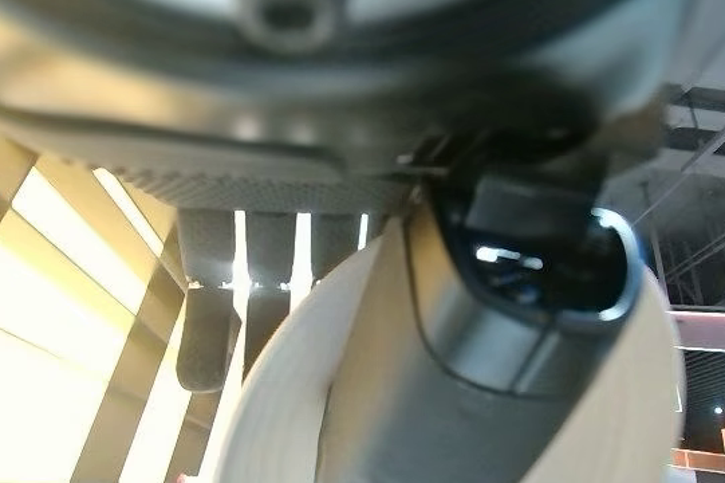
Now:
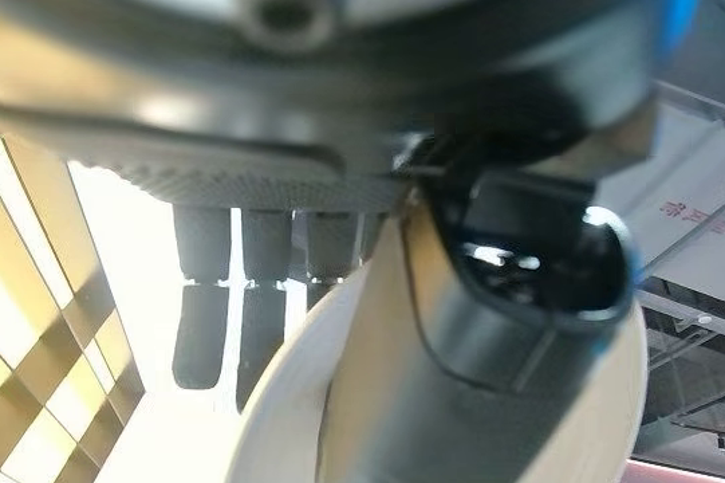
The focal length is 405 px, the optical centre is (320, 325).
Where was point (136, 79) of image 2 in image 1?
on the gripper
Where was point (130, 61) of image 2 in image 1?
on the gripper
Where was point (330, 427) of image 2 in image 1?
on the gripper
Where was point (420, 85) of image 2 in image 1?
on the gripper
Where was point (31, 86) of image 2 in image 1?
on the gripper
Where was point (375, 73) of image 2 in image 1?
on the gripper
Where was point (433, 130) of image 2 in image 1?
on the gripper
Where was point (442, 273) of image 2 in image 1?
on the gripper
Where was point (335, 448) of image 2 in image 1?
on the gripper
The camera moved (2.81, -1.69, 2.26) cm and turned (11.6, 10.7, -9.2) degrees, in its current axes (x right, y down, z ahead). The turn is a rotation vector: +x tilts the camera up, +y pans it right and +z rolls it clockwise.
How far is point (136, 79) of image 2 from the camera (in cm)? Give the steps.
Same point in image 1: it moves with the camera, so can't triangulate
Estimated depth ≈ 5.1 cm
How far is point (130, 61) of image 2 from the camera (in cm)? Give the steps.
Same point in image 1: it moves with the camera, so can't triangulate
Estimated depth ≈ 5.0 cm
